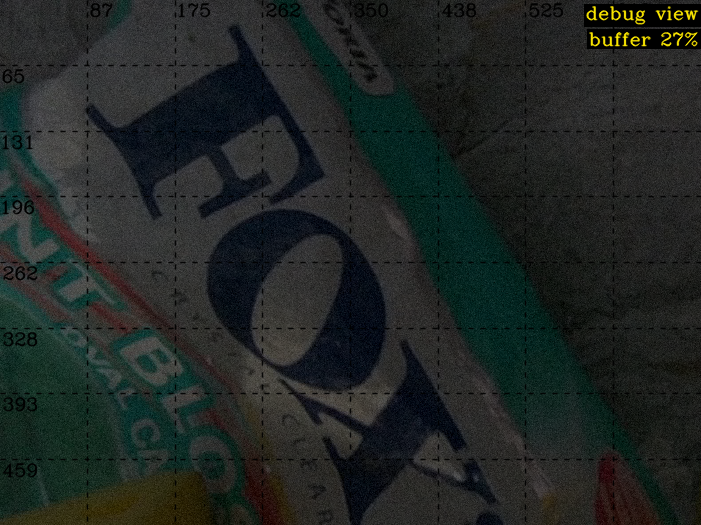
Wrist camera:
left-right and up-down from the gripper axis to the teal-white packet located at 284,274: 18 millimeters to the left, 37 millimeters up
